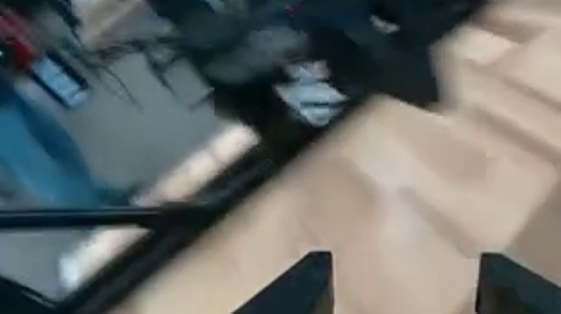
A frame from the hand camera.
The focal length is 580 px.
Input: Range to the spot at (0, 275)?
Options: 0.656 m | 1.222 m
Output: 0.656 m
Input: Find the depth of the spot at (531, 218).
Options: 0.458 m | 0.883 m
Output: 0.458 m
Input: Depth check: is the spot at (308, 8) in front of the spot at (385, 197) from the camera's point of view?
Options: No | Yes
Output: Yes
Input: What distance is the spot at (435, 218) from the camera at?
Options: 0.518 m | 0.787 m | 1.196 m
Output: 0.518 m
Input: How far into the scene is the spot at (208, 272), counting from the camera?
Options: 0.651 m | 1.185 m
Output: 0.651 m
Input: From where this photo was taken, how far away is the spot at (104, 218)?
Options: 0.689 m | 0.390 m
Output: 0.689 m
